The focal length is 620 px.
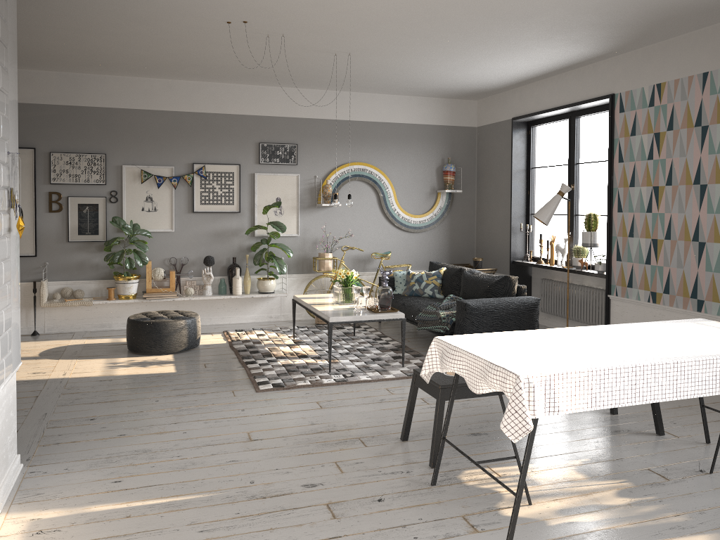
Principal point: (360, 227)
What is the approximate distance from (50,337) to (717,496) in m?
6.45

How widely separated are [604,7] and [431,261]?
3.96 meters

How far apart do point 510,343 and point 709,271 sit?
9.79 feet

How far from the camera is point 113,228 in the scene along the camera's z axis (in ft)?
24.2

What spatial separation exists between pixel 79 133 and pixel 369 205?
367 centimetres

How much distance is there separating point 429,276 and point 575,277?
67.0 inches

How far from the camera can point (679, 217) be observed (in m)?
5.50

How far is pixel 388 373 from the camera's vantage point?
5.44m

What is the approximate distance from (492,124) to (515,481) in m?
5.91

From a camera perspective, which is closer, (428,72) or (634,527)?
(634,527)

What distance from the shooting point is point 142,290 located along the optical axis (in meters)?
7.48

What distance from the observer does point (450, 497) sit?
10.4 feet

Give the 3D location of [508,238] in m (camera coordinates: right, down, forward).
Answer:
(1.93, 0.14, 8.12)

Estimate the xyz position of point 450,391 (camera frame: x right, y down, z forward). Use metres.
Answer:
(0.52, 0.94, 3.57)

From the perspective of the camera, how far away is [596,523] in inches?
114

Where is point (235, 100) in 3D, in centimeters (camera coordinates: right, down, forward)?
(-156, -159, 777)

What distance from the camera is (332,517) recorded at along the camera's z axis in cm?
295

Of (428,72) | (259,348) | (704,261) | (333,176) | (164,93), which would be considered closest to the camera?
(704,261)

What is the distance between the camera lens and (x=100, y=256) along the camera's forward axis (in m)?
7.32

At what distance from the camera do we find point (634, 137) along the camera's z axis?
236 inches

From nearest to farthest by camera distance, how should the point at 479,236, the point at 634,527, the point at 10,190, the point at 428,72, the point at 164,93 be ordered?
the point at 634,527 → the point at 10,190 → the point at 428,72 → the point at 164,93 → the point at 479,236

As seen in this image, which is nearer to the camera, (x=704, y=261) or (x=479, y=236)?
(x=704, y=261)

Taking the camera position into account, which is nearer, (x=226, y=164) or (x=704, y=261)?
(x=704, y=261)
